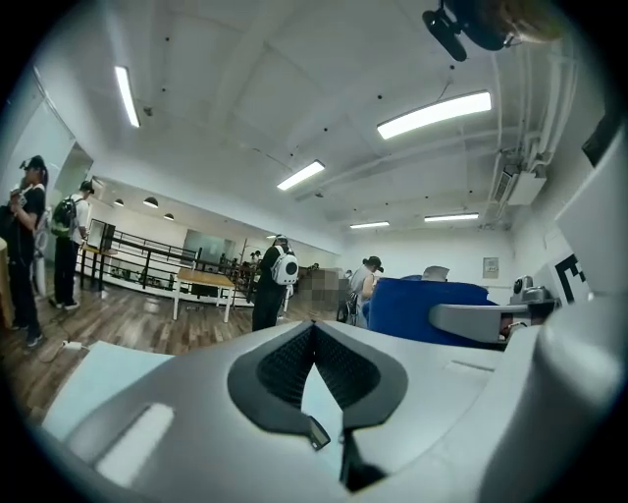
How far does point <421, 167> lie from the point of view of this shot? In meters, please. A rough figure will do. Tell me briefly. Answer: Roughly 2.2m.
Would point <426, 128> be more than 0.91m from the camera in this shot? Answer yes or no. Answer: Yes.
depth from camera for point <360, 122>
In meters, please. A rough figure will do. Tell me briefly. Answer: The camera is 1.8m from point <360, 122>.
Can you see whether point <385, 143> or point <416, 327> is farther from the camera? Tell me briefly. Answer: The farther one is point <385, 143>.
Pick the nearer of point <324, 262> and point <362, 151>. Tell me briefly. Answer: Closer: point <362, 151>
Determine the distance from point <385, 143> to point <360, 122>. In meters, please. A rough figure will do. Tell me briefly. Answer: Roughly 0.6m in a straight line.
